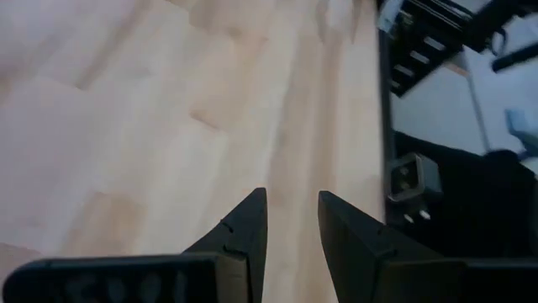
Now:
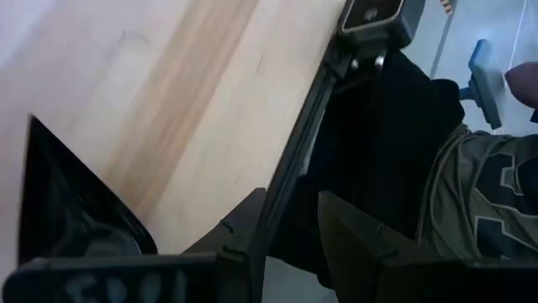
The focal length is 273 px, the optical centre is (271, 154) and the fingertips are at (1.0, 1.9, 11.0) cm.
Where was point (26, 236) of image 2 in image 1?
out of view
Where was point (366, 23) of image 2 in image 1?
[403, 191]
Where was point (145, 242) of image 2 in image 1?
out of view
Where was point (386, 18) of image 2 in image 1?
[415, 187]
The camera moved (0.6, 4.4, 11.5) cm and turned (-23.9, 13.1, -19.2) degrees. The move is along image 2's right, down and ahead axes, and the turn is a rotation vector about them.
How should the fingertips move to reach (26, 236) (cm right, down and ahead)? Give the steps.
In image 1: out of view, so can't triangulate
Estimated depth ~ 11.0 cm
Right of the camera = (x - centre x) * depth / focal length = (26 - 271) * 11.0 / 273 = -9.9 cm
Down from the camera = (y - centre y) * depth / focal length = (236 - 154) * 11.0 / 273 = 3.3 cm
Offset = (right, down, depth) - fingertips = (-9.9, 3.3, 11.0) - (1.0, 1.9, 11.0) = (-10.9, 1.4, 0.0) cm
Between the fingers? no
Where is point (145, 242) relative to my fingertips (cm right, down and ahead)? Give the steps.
In image 1: out of view, so can't triangulate
Estimated depth ~ 13.6 cm
Right of the camera = (x - centre x) * depth / focal length = (145 - 271) * 13.6 / 273 = -6.3 cm
Down from the camera = (y - centre y) * depth / focal length = (242 - 154) * 13.6 / 273 = 4.4 cm
Offset = (right, down, depth) - fingertips = (-6.3, 4.4, 13.6) - (1.0, 1.9, 11.0) = (-7.3, 2.5, 2.6) cm
Between the fingers? no
